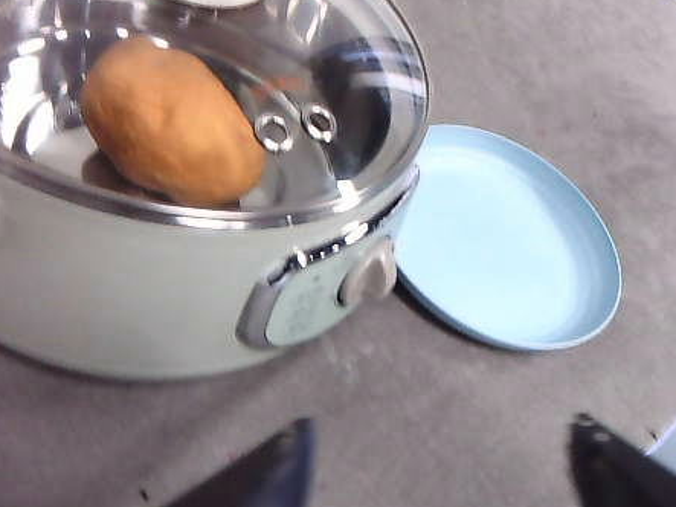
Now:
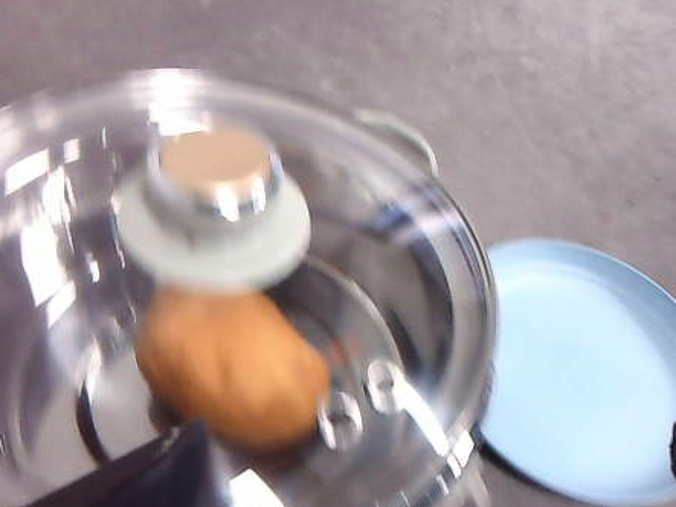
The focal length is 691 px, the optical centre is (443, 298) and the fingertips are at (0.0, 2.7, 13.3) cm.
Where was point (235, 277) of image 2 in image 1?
out of view
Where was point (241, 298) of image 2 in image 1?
[194, 61]
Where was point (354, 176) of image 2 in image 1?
[329, 12]
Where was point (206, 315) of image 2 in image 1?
[158, 66]
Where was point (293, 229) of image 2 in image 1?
out of view
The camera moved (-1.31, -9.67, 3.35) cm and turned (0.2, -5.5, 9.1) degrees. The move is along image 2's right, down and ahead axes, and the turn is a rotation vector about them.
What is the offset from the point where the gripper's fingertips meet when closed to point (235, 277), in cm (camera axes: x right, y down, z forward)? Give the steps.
In image 1: out of view, so can't triangulate
Depth: about 25.7 cm
Right of the camera = (x - centre x) * depth / focal length = (235 - 443) * 25.7 / 691 = -7.7 cm
Down from the camera = (y - centre y) * depth / focal length = (277 - 298) * 25.7 / 691 = -0.8 cm
Offset = (right, down, depth) - fingertips = (-7.7, -0.8, 25.7) - (0.0, 2.7, 13.3) = (-7.7, -3.5, 12.4) cm
If I closed now, would that point be between the fingertips? no
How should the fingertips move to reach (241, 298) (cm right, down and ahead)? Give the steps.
In image 1: (194, 61)
Lens distortion: small
Corrected for the turn = (194, 61) rotated by (-0.2, 5.5, -9.1) degrees = (234, 107)
Disparity in y = 107 - 298 = -191 px
Pixels from centre = 107 - 298 = -191 px
Depth = (focal length * move down - pixels from centre * move ahead) / disparity = (691 * (-9.67) - (-191) * 3.35) / (-191) = (-6681.97 - (-639.85)) / (-191) = -6042.12 / (-191) = 31.6 cm
Right of the camera = (x - centre x) * depth / focal length = (241 - 443) * 31.6 / 691 = -9.2 cm
Down from the camera = (y - centre y) * depth / focal length = (298 - 298) * 31.6 / 691 = 0.0 cm
Offset = (right, down, depth) - fingertips = (-9.2, 0.0, 31.6) - (0.0, 2.7, 13.3) = (-9.2, -2.7, 18.3) cm
If I closed now, would that point be between the fingertips? no
